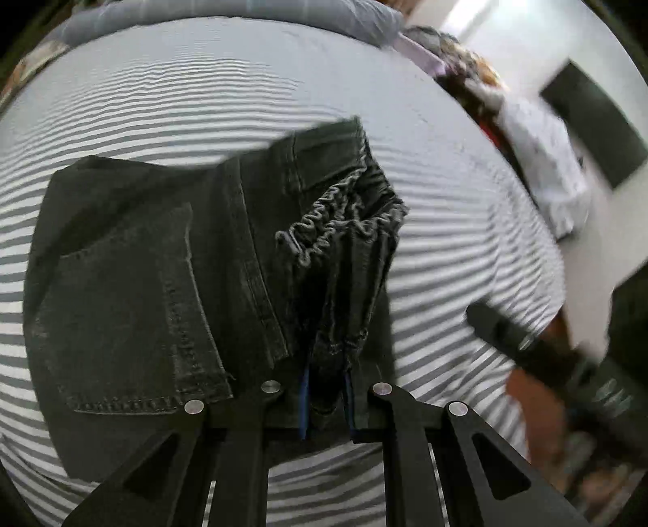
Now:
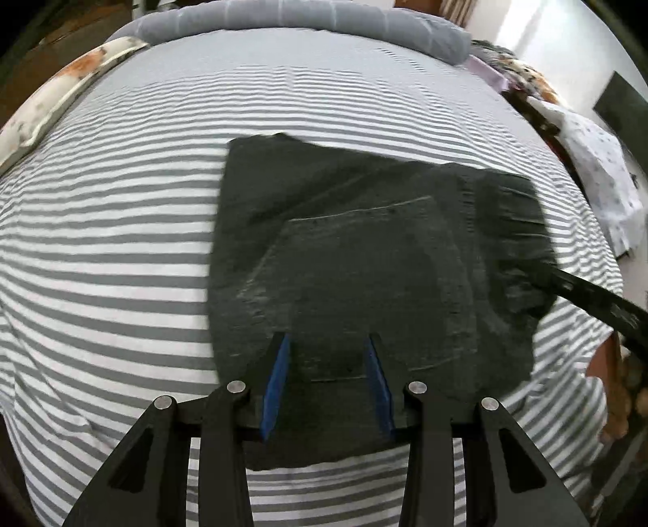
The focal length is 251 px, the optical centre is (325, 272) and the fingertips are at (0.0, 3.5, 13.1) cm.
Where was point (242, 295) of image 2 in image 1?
[34, 332]
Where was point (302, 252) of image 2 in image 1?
[70, 288]
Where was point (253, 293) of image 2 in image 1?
[39, 330]
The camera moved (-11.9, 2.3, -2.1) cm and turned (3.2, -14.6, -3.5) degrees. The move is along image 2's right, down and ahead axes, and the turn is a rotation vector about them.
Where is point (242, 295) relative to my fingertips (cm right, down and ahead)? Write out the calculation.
In image 1: (34, 332)
Lens distortion: too large to triangulate
Depth by eye: about 14.5 cm
Right of the camera: about -5.0 cm
Down from the camera: about 1.4 cm
From the fingertips = (right, down, depth) - fingertips = (-5.0, 1.4, 14.5) - (0.0, 3.5, 13.1) = (-5.0, -2.1, 1.4) cm
Would closing now pinch that exact spot? no
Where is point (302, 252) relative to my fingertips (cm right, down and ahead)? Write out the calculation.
In image 1: (70, 288)
Lens distortion: too large to triangulate
Depth by eye: about 15.8 cm
Right of the camera = (x - centre x) * depth / focal length = (302 - 325) * 15.8 / 251 = -1.4 cm
Down from the camera = (y - centre y) * depth / focal length = (252 - 272) * 15.8 / 251 = -1.3 cm
From the fingertips = (right, down, depth) - fingertips = (-1.4, -1.3, 15.8) - (0.0, 3.5, 13.1) = (-1.4, -4.8, 2.7) cm
Would closing now pinch that exact spot? no
